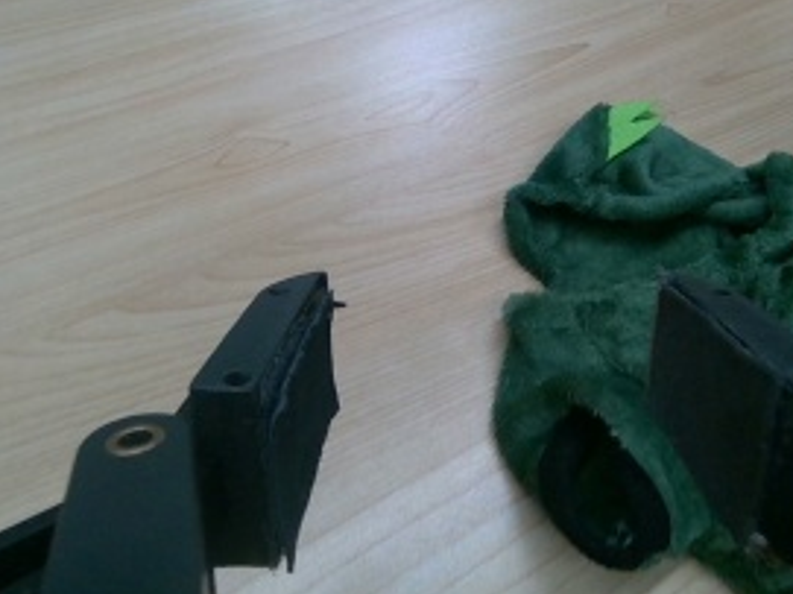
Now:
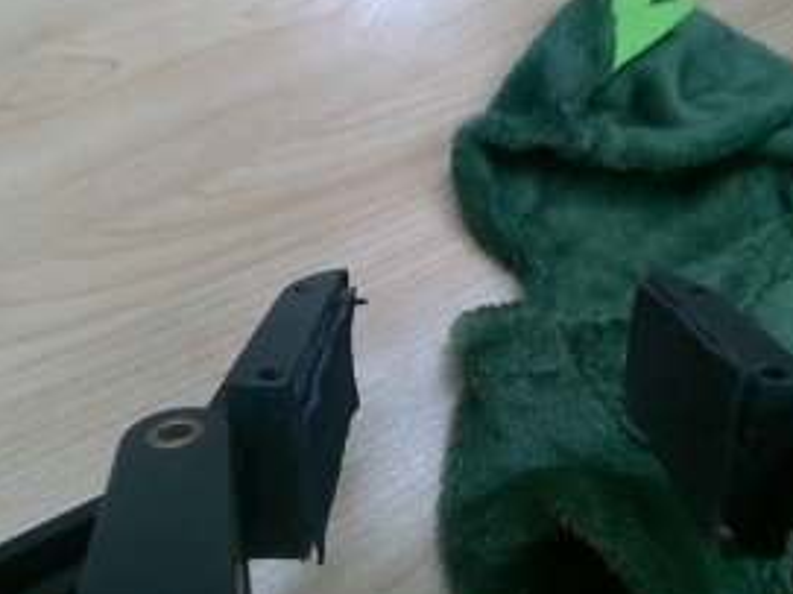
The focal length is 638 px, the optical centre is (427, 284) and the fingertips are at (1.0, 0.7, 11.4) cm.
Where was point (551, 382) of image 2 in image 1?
[564, 333]
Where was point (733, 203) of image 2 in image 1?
[686, 246]
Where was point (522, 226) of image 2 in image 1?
[548, 251]
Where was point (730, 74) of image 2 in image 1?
[685, 166]
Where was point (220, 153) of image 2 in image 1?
[354, 200]
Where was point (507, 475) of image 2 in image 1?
[536, 385]
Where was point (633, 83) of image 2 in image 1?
[620, 167]
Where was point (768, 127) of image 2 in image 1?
[706, 197]
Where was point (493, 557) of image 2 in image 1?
[526, 430]
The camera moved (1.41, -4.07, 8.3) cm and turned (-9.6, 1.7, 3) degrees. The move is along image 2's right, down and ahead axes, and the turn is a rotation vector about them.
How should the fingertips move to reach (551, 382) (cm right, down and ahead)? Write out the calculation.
In image 1: (564, 333)
Lens distortion: small
Corrected for the turn = (564, 333) rotated by (9.6, -1.7, -3) degrees = (544, 219)
Shift in y = 219 − 382 = -163 px
Pixels from centre = 219 − 284 = -65 px
Depth = (focal length × move down − pixels from centre × move ahead) ÷ shift = (638 × (-4.07) − (-65) × 8.3) ÷ (-163) = (-2596.66 − (-539.5)) ÷ (-163) = -2057.16 ÷ (-163) = 12.6 cm
Right of the camera = (x − centre x) × depth ÷ focal length = (551 − 427) × 12.6 ÷ 638 = 2.4 cm
Down from the camera = (y − centre y) × depth ÷ focal length = (382 − 284) × 12.6 ÷ 638 = 1.9 cm
Offset = (right, down, depth) − fingertips = (2.4, 1.9, 12.6) − (1.0, 0.7, 11.4) = (1.4, 1.2, 1.2) cm
Between the fingers? maybe
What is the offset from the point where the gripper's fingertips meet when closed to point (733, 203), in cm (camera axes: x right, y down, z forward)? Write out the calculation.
In image 1: (686, 246)
Lens distortion: small
Corrected for the turn = (686, 246) rotated by (9.6, -1.7, -3) degrees = (665, 124)
Shift in y = 124 − 203 = -79 px
Pixels from centre = 124 − 284 = -160 px
Depth = (focal length × move down − pixels from centre × move ahead) ÷ shift = (638 × (-4.07) − (-160) × 8.3) ÷ (-79) = (-2596.66 − (-1328)) ÷ (-79) = -1268.66 ÷ (-79) = 16.1 cm
Right of the camera = (x − centre x) × depth ÷ focal length = (733 − 427) × 16.1 ÷ 638 = 7.7 cm
Down from the camera = (y − centre y) × depth ÷ focal length = (203 − 284) × 16.1 ÷ 638 = -2.0 cm
Offset = (right, down, depth) − fingertips = (7.7, -2.0, 16.1) − (1.0, 0.7, 11.4) = (6.7, -2.7, 4.7) cm
Between the fingers? no
